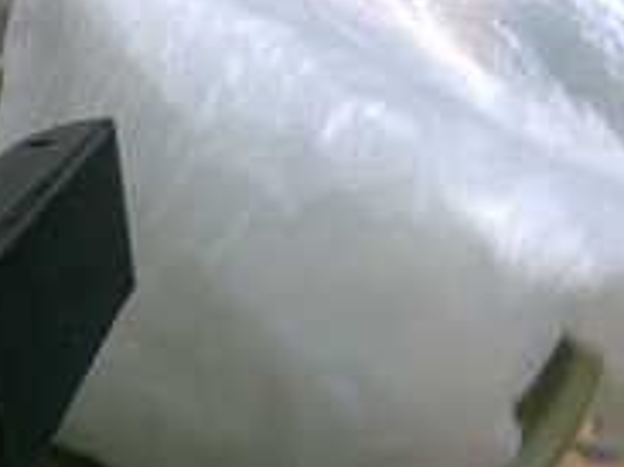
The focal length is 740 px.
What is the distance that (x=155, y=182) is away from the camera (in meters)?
0.176

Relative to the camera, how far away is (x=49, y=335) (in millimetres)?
84

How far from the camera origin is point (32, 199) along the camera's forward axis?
0.083m

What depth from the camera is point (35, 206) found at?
0.082 metres

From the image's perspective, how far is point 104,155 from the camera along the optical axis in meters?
0.097

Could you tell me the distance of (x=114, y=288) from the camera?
102mm

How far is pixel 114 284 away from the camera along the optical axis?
102mm

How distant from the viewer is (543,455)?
17.5 centimetres

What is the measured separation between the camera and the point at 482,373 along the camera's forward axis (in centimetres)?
16.3
